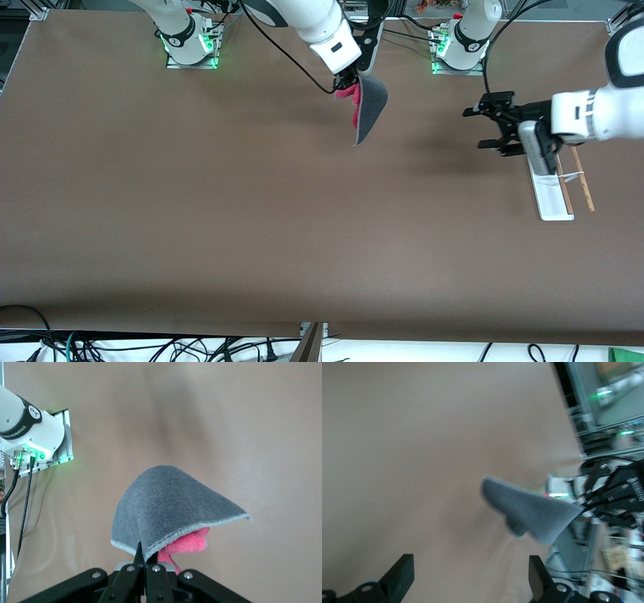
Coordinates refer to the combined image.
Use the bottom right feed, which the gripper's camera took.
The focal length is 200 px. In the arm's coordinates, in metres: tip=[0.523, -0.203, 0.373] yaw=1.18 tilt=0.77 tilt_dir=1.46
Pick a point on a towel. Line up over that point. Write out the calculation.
Towel: at (528, 510)
Going straight down, the gripper lands at: (367, 527)
Error right in the picture: about 0.232 m
Error up in the picture: about 0.032 m
Picture right, in the arm's axes = (cos(yaw), sin(yaw)) = (cos(1.18), sin(1.18)) = (0.381, 0.925)
Picture up, in the arm's axes = (-sin(yaw), cos(yaw)) = (-0.925, 0.381)
Move = error right * picture right + error up * picture up = 0.232 * (0.381, 0.925) + 0.032 * (-0.925, 0.381) = (0.059, 0.227) m
New position = tip + move = (0.523, -0.203) + (0.059, 0.227) = (0.582, 0.024) m
Distance to move = sqrt(0.059^2 + 0.227^2) = 0.235 m
Lined up before moving (within 0.02 m)? 0.235 >= 0.02, so no
